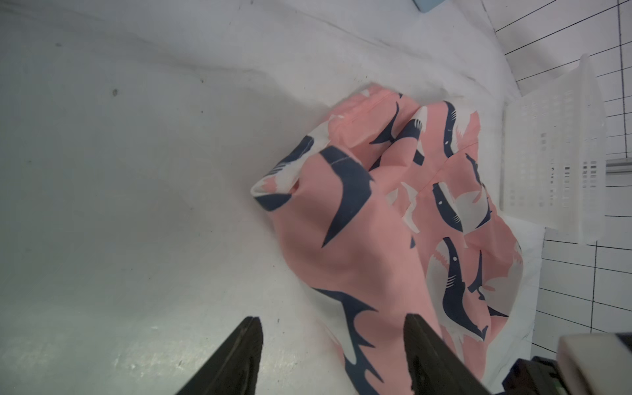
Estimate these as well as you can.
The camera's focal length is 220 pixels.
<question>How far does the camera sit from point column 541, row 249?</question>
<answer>It's 61.8 cm away.</answer>
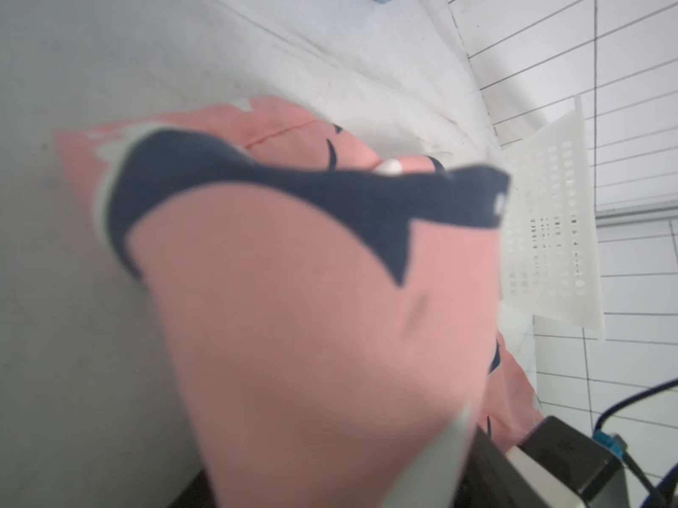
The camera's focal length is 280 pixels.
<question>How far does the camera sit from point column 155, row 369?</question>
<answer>It's 7.6 cm away.</answer>
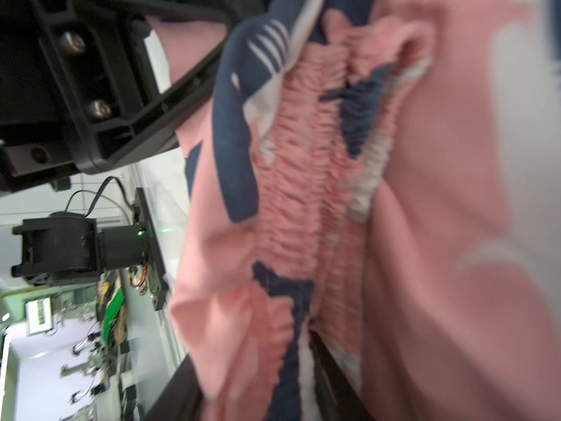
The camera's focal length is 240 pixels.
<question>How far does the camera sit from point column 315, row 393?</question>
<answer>It's 7.5 cm away.</answer>
